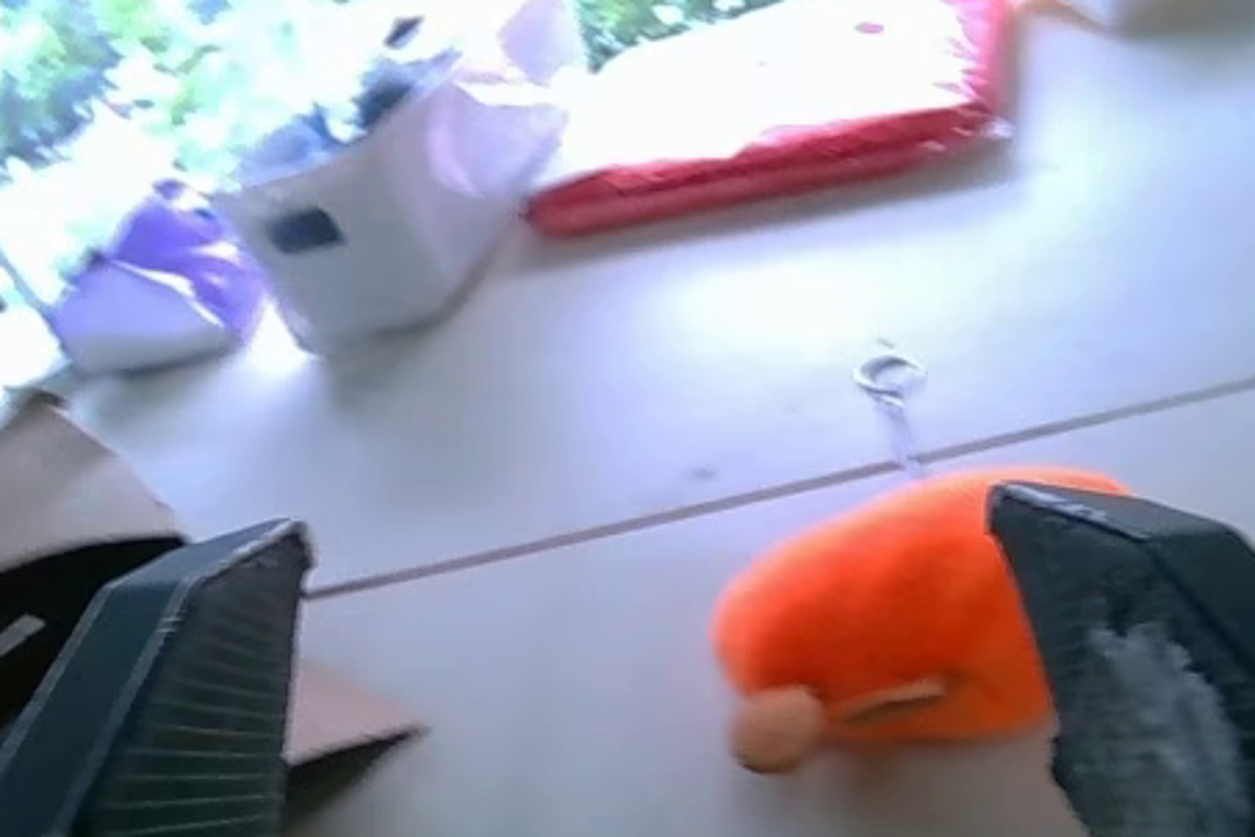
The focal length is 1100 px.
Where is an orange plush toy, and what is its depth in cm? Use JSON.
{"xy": [879, 630], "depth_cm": 22.3}
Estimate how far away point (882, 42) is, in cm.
48.5
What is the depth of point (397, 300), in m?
0.508
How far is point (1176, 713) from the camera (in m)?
0.072
